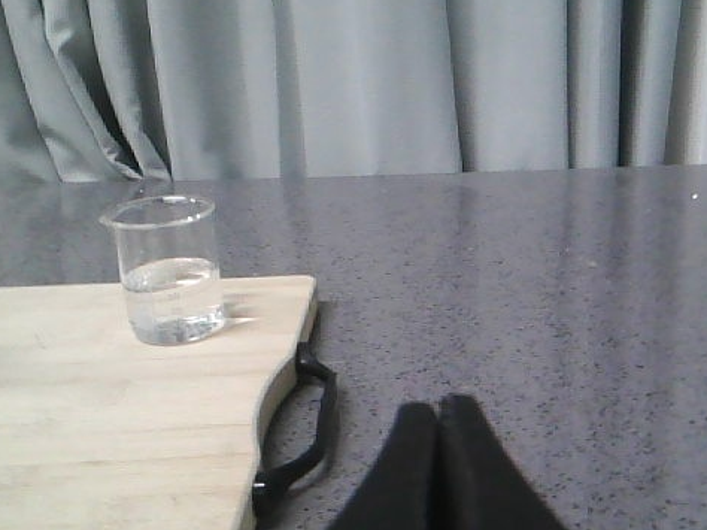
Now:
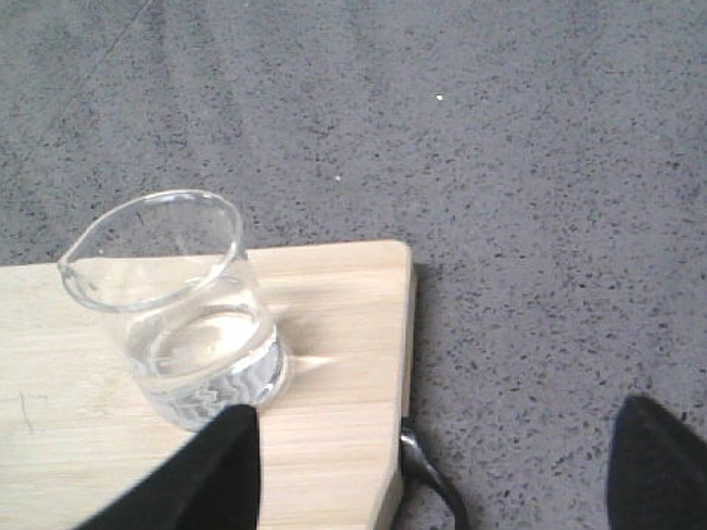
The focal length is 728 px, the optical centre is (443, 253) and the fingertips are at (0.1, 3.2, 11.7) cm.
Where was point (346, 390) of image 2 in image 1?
[263, 329]
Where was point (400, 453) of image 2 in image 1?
[296, 355]
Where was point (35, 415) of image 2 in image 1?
[46, 342]
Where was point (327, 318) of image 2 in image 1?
[255, 304]
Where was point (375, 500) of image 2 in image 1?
[276, 366]
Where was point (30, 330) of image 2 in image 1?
[43, 311]
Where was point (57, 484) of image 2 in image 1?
[61, 366]
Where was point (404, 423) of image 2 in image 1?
[300, 344]
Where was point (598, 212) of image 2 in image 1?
[446, 280]
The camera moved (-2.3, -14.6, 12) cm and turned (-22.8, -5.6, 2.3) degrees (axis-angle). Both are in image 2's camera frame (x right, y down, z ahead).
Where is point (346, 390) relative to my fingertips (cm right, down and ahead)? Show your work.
Same point in image 1: (263, 329)
Lens distortion: small
Corrected for the turn = (263, 329) rotated by (22.8, 5.6, -2.3) degrees = (330, 40)
Parallax in y = 40 - 390 = -350 px
Pixels from centre = 40 - 253 = -213 px
Depth = (focal length × move down - pixels from centre × move ahead) / parallax = (728 × (-14.6) - (-213) × 12) / (-350) = (-10628.8 - (-2556)) / (-350) = -8072.8 / (-350) = 23.1 cm
Right of the camera = (x - centre x) × depth / focal length = (346 - 443) × 23.1 / 728 = -3.1 cm
Down from the camera = (y - centre y) × depth / focal length = (390 - 253) × 23.1 / 728 = 4.3 cm
Offset = (right, down, depth) - fingertips = (-3.1, 4.3, 23.1) - (0.1, 3.2, 11.7) = (-3.2, 1.1, 11.4) cm
Between the fingers? no
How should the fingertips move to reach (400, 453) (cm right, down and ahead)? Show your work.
Same point in image 1: (296, 355)
Lens distortion: small
Corrected for the turn = (296, 355) rotated by (22.8, 5.6, -2.3) degrees = (366, 65)
Parallax in y = 65 - 453 = -388 px
Pixels from centre = 65 - 253 = -188 px
Depth = (focal length × move down - pixels from centre × move ahead) / parallax = (728 × (-14.6) - (-188) × 12) / (-388) = (-10628.8 - (-2256)) / (-388) = -8372.8 / (-388) = 21.6 cm
Right of the camera = (x - centre x) × depth / focal length = (400 - 443) × 21.6 / 728 = -1.3 cm
Down from the camera = (y - centre y) × depth / focal length = (453 - 253) × 21.6 / 728 = 5.9 cm
Offset = (right, down, depth) - fingertips = (-1.3, 5.9, 21.6) - (0.1, 3.2, 11.7) = (-1.4, 2.7, 9.9) cm
Between the fingers? no
